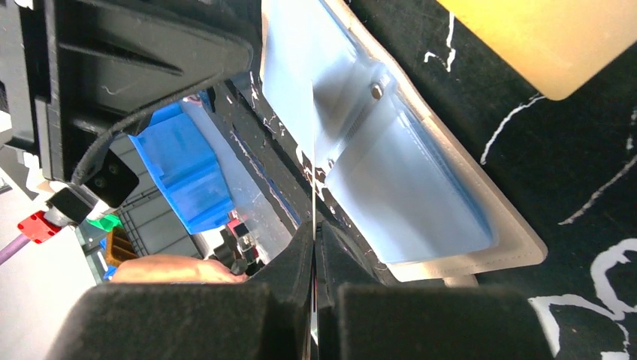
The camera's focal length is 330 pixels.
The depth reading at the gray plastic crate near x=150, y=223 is 2225 mm.
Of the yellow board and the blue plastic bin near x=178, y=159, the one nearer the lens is the yellow board.
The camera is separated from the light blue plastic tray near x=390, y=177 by 144 mm.
